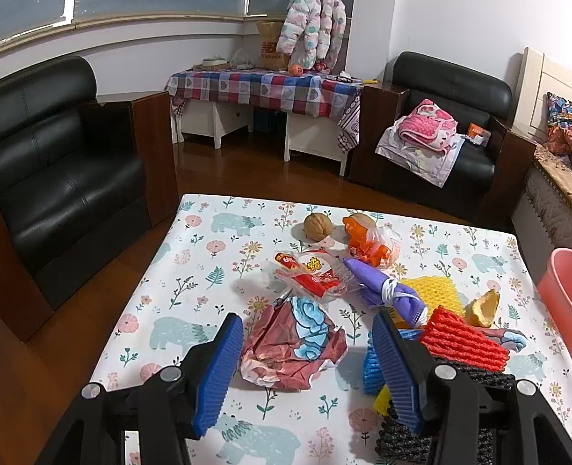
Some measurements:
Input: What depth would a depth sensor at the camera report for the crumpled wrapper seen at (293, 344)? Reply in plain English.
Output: The camera is 211 millimetres from the crumpled wrapper seen at (293, 344).
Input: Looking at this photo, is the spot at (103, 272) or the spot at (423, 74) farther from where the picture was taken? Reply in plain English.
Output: It's the spot at (423, 74).
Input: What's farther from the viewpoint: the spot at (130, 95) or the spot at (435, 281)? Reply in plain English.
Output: The farther one is the spot at (130, 95).
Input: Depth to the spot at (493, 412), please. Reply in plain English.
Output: I'd estimate 52 millimetres.
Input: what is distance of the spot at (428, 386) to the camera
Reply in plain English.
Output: 67 millimetres from the camera.
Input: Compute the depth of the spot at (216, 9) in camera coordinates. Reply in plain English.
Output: Approximately 1708 millimetres.
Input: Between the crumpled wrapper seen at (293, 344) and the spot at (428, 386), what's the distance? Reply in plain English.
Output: They're about 154 millimetres apart.
